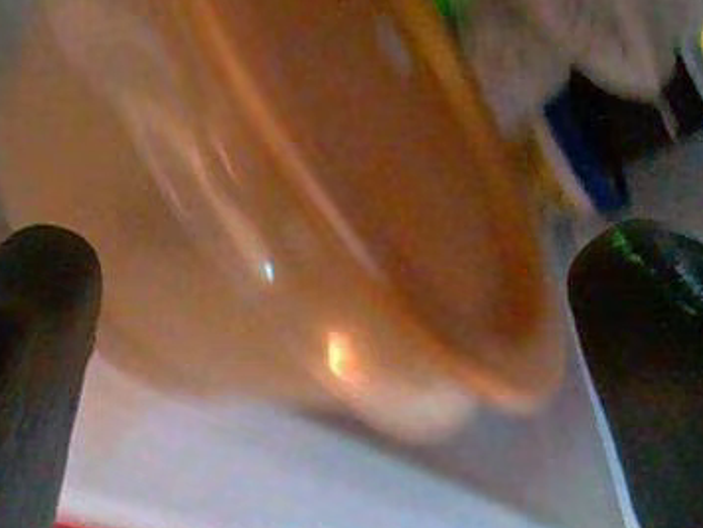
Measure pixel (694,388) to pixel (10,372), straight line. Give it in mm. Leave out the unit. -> 62
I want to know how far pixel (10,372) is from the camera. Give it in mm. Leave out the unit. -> 67
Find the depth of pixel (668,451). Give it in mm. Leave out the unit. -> 82
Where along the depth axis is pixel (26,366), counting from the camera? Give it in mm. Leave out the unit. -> 70
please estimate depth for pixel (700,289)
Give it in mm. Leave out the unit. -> 82
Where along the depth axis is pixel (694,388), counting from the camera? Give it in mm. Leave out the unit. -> 77
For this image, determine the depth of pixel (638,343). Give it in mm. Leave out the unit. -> 88
